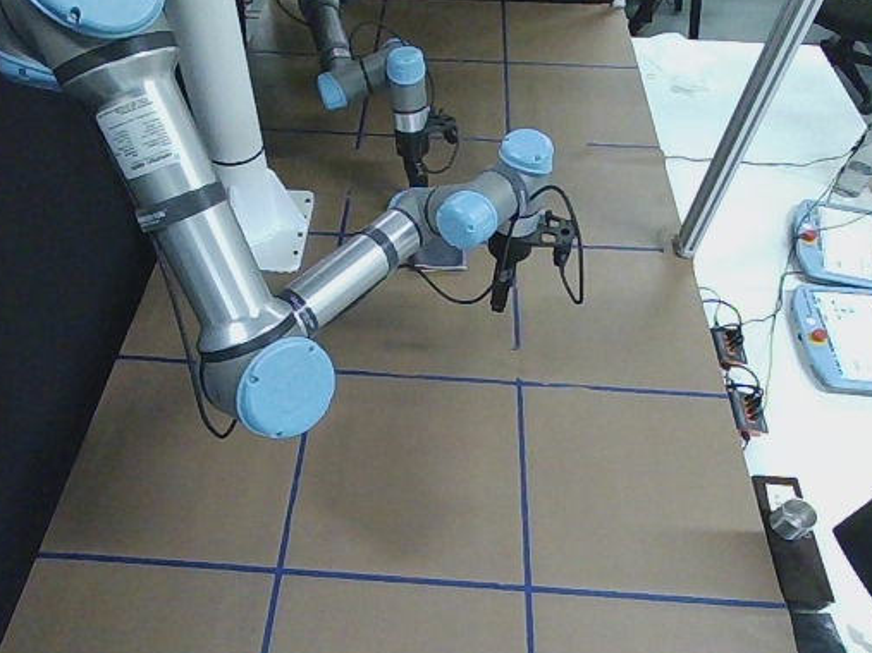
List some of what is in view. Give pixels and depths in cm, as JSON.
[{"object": "pink towel with white edge", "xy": [434, 244], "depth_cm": 97.1}, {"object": "silver metal cylinder", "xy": [793, 518], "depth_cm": 109.1}, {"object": "aluminium frame post", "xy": [793, 19], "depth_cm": 102.0}, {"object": "black office chair", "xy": [860, 19], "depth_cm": 298.2}, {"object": "black flat plate", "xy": [800, 566], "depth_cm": 106.4}]
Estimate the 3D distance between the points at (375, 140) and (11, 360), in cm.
106.4
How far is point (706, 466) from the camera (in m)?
1.130
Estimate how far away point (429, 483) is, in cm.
111.4
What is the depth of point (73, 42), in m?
0.543
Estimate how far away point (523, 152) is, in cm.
88.0
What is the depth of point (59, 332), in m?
1.212
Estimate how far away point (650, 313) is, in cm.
134.4
